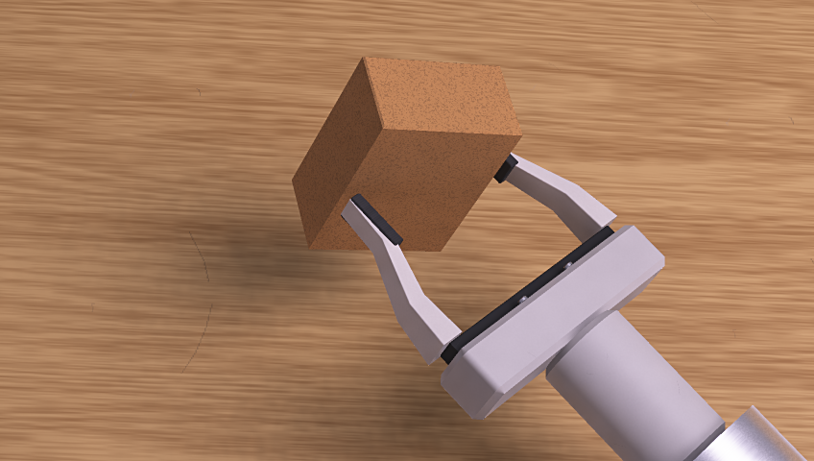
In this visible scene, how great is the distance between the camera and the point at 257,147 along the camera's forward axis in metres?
1.003

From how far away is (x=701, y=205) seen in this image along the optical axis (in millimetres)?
1005

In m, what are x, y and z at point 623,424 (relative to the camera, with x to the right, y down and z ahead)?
(0.092, 0.083, 0.817)

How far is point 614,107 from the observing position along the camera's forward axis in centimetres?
103.5

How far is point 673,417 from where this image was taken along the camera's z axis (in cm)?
81.3

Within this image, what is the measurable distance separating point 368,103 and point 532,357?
129mm

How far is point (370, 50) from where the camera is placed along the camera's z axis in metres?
1.044

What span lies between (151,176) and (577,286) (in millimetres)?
259

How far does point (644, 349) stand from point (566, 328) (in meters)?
0.035

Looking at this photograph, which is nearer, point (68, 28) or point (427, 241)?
point (427, 241)

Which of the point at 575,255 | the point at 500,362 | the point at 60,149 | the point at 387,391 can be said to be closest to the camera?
the point at 500,362

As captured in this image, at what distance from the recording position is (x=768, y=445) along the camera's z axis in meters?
0.805

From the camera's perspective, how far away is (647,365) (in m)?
0.821

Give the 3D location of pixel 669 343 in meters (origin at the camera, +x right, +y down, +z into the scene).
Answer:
(0.131, 0.056, 0.957)

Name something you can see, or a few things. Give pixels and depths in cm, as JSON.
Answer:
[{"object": "box", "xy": [406, 151], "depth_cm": 82.6}]

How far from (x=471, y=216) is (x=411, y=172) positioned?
153mm

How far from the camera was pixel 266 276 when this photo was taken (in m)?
0.961
